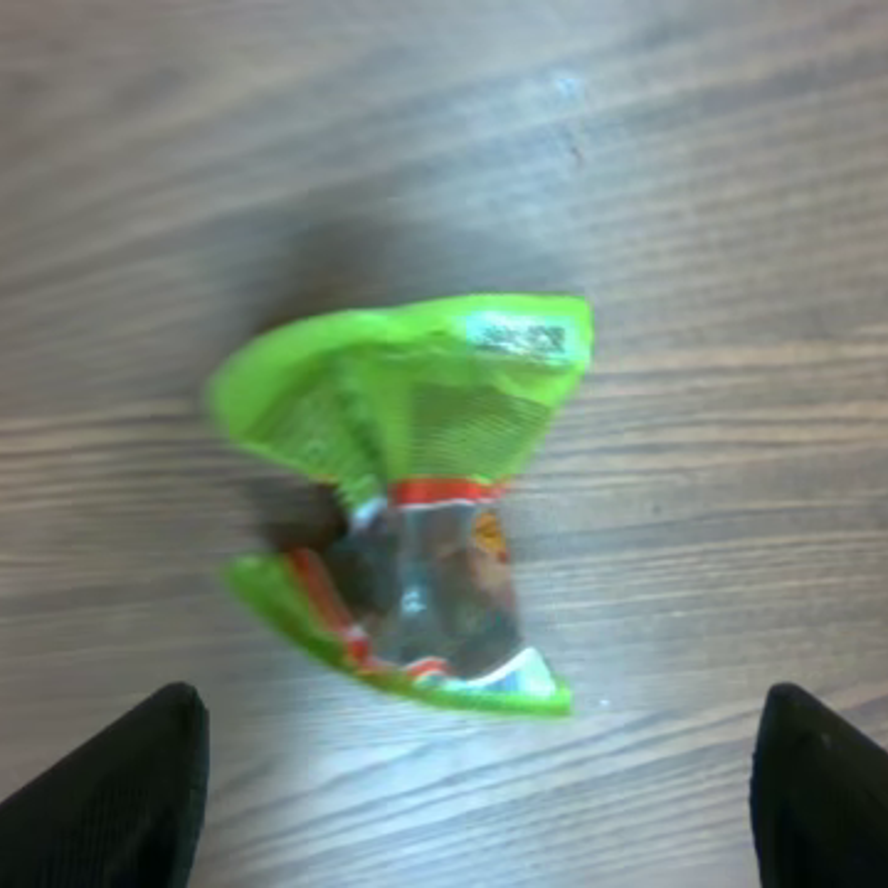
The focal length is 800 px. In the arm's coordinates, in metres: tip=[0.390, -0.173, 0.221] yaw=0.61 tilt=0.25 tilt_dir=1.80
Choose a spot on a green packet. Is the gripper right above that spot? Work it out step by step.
Green packet: pixel (398, 403)
Where the gripper would land: (415, 425)
Gap right in the picture ≈ -0.006 m
Gap up in the picture ≈ 0.007 m
Picture right, in the arm's axes = (cos(yaw), sin(yaw)) = (cos(0.61), sin(0.61)) = (0.820, 0.573)
Picture up, in the arm's axes = (-sin(yaw), cos(yaw)) = (-0.573, 0.820)
Move = gap right × picture right + gap up × picture up = -0.006 × (0.820, 0.573) + 0.007 × (-0.573, 0.820) = (-0.009, 0.002) m
Goal = tip + move = (0.390, -0.173) + (-0.009, 0.002) = (0.381, -0.171) m
Length of the move = √((-0.009)² + 0.002²) = 0.009 m
Lined up (within 0.02 m)? 0.009 < 0.02, so yes
